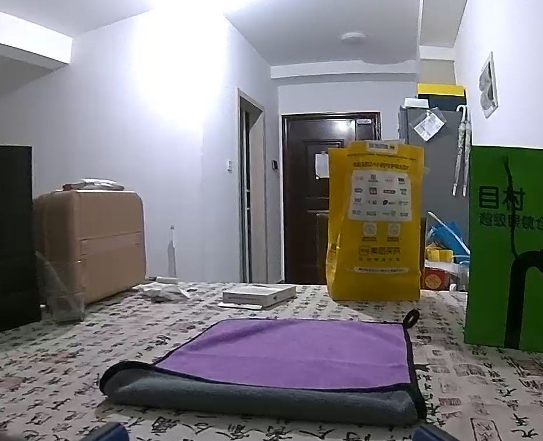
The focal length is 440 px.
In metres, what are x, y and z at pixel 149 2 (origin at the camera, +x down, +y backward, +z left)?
(-1.868, -3.196, 0.975)

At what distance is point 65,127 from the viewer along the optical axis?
11.490ft

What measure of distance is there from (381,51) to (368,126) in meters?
0.939

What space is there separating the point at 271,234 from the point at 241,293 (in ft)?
13.605

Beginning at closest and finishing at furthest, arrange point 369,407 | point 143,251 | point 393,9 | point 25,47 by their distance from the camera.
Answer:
1. point 369,407
2. point 143,251
3. point 25,47
4. point 393,9

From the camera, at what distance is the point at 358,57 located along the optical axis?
460.7 cm

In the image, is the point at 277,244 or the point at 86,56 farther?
the point at 277,244

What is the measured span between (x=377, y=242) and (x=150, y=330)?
0.433m

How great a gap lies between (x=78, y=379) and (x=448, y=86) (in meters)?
3.570

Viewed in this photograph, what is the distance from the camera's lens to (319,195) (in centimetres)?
508.8

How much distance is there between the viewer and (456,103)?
320.9 cm

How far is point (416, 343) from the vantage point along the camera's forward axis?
1.748ft

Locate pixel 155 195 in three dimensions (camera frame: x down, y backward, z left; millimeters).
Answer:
(-214, -3282, 885)

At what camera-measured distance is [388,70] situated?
471.6 centimetres

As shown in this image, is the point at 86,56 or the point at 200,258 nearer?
the point at 200,258

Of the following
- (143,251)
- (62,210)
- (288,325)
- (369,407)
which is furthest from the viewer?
(143,251)

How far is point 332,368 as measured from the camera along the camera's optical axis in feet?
1.430

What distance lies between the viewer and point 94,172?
3410mm

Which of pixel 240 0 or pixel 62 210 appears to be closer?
pixel 62 210

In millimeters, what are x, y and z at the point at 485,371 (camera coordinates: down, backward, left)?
(157, -420, -241)

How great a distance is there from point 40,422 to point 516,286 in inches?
22.20

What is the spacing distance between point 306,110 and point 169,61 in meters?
2.224

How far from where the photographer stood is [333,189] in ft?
2.851
